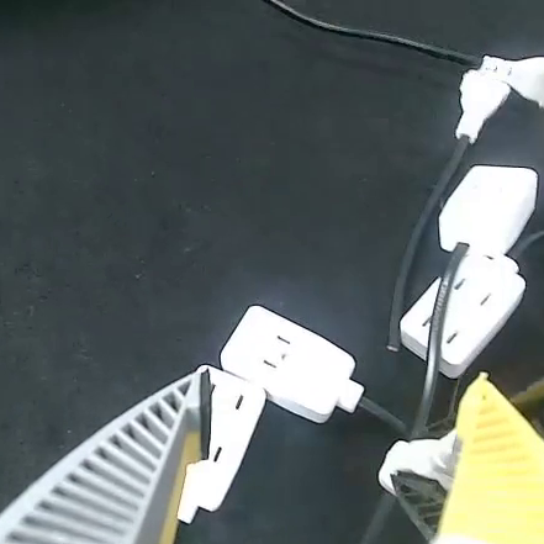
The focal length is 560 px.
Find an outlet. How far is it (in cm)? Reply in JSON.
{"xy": [490, 284], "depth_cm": 23.3}
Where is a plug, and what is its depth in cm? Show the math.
Pixel: (304, 370)
Edges: (232, 334), (357, 402)
Span in pixels = √((357 − 232)² + (402 − 334)²) = 142 px
True span ≈ 5.7 cm
Depth = focal length × true span ÷ span in pixels = 560 × 5.7 ÷ 142 = 22.5 cm
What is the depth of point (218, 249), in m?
0.261
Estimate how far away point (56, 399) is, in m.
0.231
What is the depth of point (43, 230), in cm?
26.3
